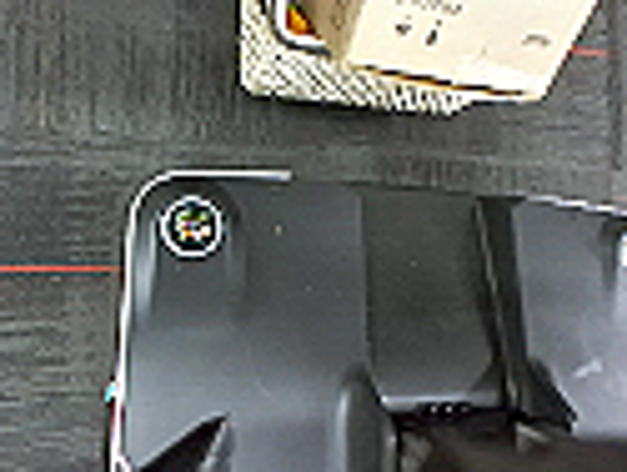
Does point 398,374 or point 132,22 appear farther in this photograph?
point 132,22

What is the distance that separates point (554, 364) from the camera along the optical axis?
0.518 metres

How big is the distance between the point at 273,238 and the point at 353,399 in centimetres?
17.2

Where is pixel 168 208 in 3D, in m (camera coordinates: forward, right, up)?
(0.399, -0.131, 0.025)

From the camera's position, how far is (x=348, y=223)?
465 mm

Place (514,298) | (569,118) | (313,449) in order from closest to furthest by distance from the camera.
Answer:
(313,449)
(514,298)
(569,118)

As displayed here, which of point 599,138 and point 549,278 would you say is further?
point 599,138

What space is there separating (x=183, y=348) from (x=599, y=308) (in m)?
0.486

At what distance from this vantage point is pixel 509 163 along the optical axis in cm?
88.6

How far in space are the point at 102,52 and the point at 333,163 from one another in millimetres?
387

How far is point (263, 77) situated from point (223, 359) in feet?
1.422

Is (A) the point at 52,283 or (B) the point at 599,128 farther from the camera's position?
(B) the point at 599,128

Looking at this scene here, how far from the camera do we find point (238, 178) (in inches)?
17.04

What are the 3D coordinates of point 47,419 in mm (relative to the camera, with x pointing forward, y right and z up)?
(586, -362, -250)

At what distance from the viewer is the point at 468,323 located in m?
0.520

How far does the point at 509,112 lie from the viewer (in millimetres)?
893

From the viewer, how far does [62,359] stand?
0.598 m

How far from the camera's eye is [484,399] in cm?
50.8

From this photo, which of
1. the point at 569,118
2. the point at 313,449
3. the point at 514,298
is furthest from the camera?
the point at 569,118

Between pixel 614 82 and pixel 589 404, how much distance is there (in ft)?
2.531

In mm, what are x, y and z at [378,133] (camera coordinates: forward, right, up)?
(793, 112, 178)

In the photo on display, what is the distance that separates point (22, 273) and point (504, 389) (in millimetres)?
628

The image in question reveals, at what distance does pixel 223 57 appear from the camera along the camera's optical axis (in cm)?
70.5
